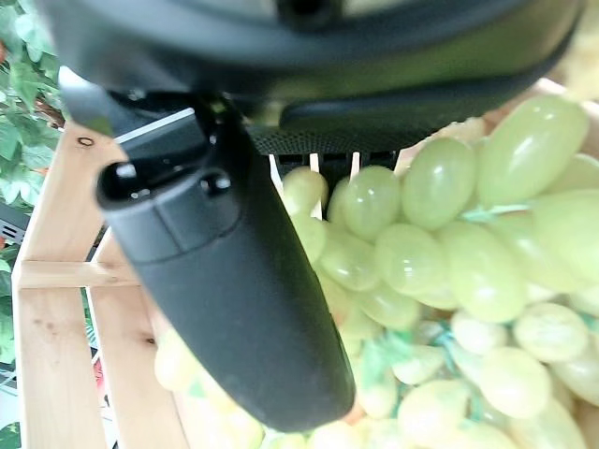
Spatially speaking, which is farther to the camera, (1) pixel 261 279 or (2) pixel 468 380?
(2) pixel 468 380

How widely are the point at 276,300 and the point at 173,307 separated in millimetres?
22

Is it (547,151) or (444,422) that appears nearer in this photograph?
(547,151)

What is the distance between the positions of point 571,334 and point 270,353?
0.114 meters

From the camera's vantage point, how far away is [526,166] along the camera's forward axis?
89 mm

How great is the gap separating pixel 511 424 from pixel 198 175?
15.5 centimetres

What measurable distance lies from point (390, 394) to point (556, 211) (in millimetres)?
101

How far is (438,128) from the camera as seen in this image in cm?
6.8

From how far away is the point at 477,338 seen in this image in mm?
118

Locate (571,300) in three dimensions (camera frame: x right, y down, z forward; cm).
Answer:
(10.1, 2.5, 10.1)

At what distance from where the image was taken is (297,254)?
0.214ft

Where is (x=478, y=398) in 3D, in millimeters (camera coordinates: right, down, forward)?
(80, 73, 123)

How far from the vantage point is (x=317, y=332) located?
72mm

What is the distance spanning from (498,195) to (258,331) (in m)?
0.093

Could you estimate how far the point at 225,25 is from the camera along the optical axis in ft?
0.127

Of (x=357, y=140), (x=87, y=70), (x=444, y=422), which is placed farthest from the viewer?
(x=444, y=422)

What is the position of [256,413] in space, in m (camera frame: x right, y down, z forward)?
(-0.012, 0.053, 0.083)

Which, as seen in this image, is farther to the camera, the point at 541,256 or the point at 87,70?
the point at 541,256

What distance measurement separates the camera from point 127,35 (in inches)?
1.58

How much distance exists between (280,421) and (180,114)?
8.8 cm

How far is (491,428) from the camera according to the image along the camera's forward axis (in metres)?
0.120

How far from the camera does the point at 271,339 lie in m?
0.066

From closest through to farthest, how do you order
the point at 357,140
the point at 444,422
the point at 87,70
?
1. the point at 87,70
2. the point at 357,140
3. the point at 444,422
